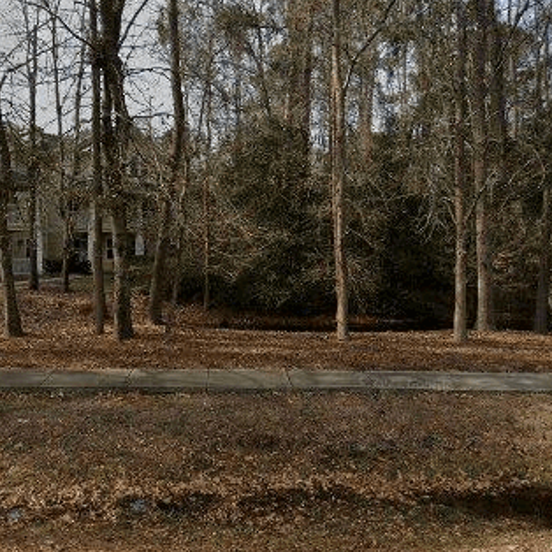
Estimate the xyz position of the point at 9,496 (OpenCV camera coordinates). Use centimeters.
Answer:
(-248, 205, 676)

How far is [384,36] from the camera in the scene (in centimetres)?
1647

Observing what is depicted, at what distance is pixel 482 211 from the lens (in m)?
14.6

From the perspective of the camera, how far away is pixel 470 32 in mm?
15277

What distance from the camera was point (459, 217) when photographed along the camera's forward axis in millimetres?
14765

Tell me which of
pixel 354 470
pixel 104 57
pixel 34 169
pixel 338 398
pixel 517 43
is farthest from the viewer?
pixel 517 43

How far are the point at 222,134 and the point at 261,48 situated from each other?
117 inches

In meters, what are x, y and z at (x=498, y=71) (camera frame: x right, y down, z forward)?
(5.09, -4.75, 17.39)

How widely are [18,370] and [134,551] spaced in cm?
510

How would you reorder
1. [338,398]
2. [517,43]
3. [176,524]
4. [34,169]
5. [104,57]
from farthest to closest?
[517,43], [34,169], [104,57], [338,398], [176,524]

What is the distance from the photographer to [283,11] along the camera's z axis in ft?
70.6

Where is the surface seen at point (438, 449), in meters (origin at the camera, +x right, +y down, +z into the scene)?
(1.74, 1.86, 8.29)

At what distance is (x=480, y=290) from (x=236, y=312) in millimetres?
8123

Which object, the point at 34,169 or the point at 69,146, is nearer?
the point at 34,169

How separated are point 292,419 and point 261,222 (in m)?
12.2

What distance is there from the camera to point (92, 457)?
740 cm

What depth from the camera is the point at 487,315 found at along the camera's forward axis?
53.6ft

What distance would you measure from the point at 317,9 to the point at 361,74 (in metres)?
5.59

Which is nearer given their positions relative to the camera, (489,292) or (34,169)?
(34,169)

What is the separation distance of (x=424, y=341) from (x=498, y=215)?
4.26 metres

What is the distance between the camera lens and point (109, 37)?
459 inches

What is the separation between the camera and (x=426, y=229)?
20546 millimetres

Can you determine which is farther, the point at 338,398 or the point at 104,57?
the point at 104,57
